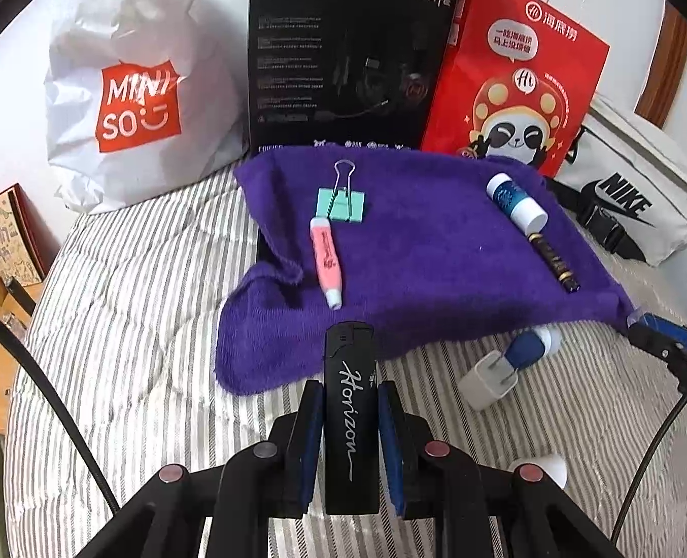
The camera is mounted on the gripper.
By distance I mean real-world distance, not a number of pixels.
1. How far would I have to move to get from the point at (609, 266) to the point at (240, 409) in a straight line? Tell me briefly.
Best guess: 45.8 cm.
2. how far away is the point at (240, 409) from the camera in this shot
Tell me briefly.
Close to 16.9 cm.
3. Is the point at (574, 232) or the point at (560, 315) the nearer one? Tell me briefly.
the point at (560, 315)
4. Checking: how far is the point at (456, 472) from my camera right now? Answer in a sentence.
The camera is 6.1 cm from the point at (456, 472).
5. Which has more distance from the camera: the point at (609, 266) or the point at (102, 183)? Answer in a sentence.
The point at (609, 266) is deeper.
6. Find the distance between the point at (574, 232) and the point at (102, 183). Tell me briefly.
Roughly 51.0 cm in a straight line.
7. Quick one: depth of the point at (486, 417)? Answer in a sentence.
Its depth is about 17.7 cm.
